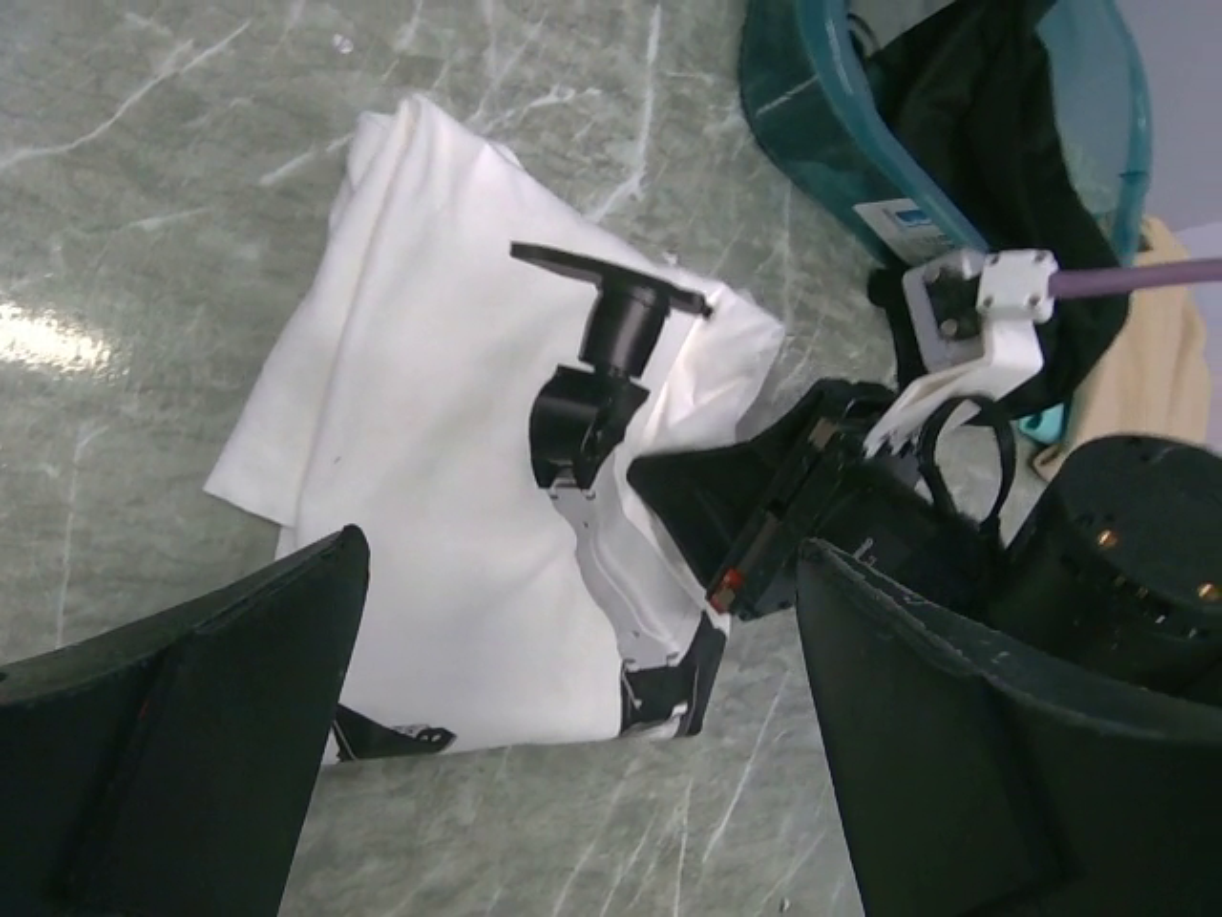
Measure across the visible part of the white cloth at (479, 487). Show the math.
Physical size ≈ 21.6 cm
Edge pixels: (380, 723), (590, 224)
Size in pixels = √((590 - 380)² + (723 - 224)²) = 541 px
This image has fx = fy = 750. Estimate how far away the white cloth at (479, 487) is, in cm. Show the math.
Depth = focal length × physical size / size in pixels = 750 × 21.6 / 541 = 29.9 cm
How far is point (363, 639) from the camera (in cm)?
26.9
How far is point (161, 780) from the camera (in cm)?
8.3
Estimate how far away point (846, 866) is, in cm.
48.1
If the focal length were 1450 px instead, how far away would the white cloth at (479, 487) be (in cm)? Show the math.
Depth = focal length × physical size / size in pixels = 1450 × 21.6 / 541 = 57.9 cm
